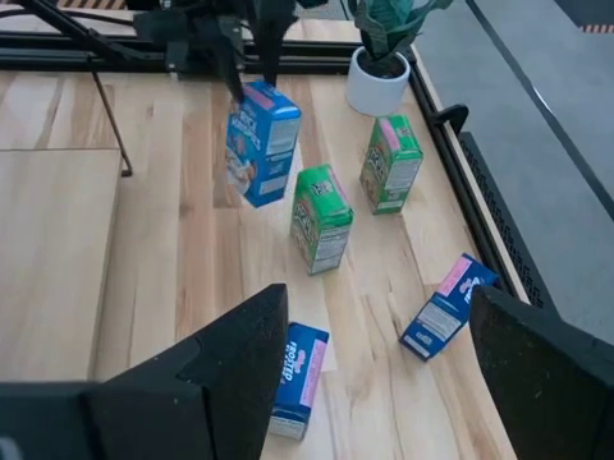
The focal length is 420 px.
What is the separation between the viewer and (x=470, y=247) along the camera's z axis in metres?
0.578

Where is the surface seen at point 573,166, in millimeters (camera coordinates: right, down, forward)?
(1406, -335, 2063)

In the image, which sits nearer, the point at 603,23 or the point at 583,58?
the point at 583,58

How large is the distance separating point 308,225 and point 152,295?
7.94 inches

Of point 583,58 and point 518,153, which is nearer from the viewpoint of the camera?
point 518,153

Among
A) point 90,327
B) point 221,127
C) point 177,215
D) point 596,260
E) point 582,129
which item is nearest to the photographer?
point 90,327

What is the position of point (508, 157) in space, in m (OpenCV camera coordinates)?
(1.039, -0.373, 2.053)

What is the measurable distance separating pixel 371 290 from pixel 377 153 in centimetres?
18.0

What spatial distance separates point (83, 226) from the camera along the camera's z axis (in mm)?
496

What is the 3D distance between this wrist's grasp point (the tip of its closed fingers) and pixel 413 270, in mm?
459

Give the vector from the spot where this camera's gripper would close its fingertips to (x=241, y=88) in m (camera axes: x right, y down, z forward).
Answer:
(-0.087, -0.165, 0.327)

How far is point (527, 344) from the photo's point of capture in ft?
0.243

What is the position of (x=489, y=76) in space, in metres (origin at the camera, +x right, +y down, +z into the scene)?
(1.122, -0.949, 2.460)

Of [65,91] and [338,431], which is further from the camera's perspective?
[65,91]

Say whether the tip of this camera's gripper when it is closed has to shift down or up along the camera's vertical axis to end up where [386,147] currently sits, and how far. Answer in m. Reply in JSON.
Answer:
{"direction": "up", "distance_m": 0.123}

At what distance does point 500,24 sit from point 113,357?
327.6cm

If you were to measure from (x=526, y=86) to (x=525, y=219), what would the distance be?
3.564ft

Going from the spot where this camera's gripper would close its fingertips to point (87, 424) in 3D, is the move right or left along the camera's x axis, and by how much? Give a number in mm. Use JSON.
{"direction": "left", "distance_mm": 39}

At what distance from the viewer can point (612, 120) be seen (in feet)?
7.658

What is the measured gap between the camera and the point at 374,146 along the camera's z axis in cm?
55.0

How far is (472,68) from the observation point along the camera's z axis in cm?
248.7

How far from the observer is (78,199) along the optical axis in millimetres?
517

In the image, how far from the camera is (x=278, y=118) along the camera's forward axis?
421 millimetres

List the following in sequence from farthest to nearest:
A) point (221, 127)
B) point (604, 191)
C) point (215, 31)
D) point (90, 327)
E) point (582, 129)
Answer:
1. point (582, 129)
2. point (604, 191)
3. point (221, 127)
4. point (90, 327)
5. point (215, 31)

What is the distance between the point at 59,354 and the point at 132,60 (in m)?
0.504

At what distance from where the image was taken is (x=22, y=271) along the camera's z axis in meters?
0.459

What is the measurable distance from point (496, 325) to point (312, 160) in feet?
1.894
